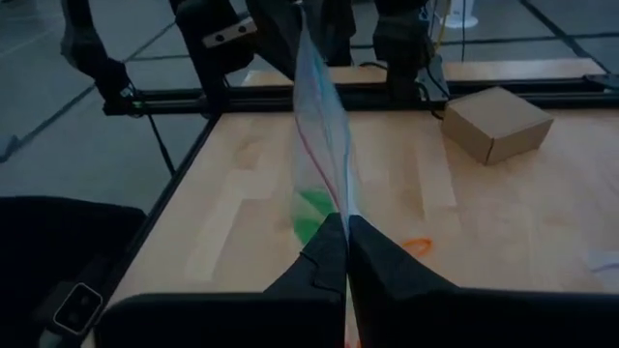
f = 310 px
The width of the small cardboard box is 138 millimetres.
